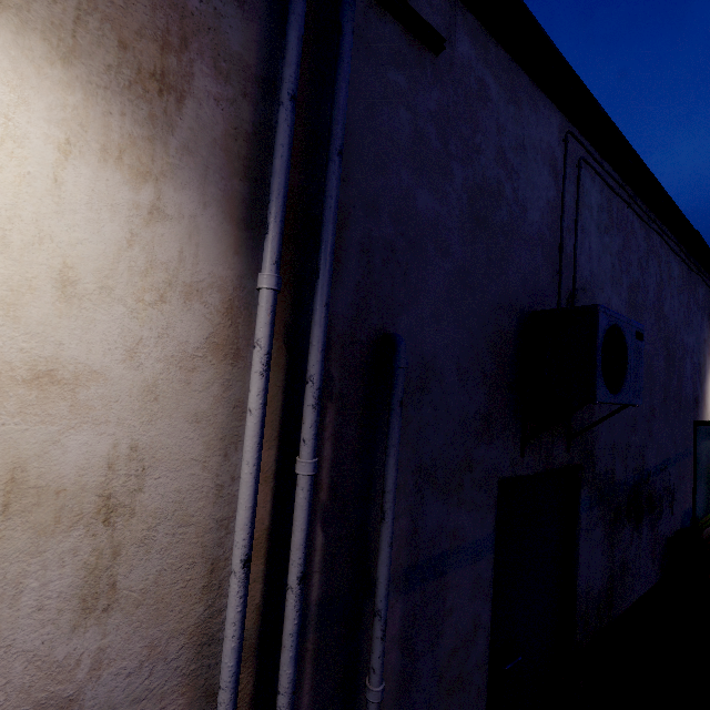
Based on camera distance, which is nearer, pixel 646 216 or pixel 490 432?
pixel 490 432

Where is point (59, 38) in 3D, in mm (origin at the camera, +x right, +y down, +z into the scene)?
(-773, -829, 929)

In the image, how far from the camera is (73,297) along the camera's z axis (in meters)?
0.94

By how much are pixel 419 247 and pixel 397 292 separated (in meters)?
0.27

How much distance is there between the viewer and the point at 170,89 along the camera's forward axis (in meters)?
1.08

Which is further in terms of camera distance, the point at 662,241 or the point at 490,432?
the point at 662,241

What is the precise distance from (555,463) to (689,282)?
4.26 m

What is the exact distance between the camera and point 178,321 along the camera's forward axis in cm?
109

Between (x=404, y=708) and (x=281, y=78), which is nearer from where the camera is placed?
(x=281, y=78)

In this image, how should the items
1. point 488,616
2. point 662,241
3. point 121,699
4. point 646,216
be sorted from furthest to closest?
point 662,241 > point 646,216 > point 488,616 > point 121,699

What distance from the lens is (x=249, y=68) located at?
4.03 ft

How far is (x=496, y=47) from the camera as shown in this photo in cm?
212

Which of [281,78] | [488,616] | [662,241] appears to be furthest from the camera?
[662,241]

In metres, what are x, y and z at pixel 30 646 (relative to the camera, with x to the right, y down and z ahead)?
(-0.81, 0.73, 0.89)

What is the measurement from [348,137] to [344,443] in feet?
4.16

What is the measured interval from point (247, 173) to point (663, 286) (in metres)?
4.91

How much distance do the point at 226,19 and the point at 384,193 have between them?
0.80 metres

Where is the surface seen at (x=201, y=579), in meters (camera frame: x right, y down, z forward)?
(-0.49, 0.71, 1.12)

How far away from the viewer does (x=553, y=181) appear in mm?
2533

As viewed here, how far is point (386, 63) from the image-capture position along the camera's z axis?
1604 mm

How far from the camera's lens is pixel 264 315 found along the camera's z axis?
1125mm

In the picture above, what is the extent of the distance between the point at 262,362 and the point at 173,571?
0.69 m

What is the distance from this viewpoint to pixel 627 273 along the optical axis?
11.2ft
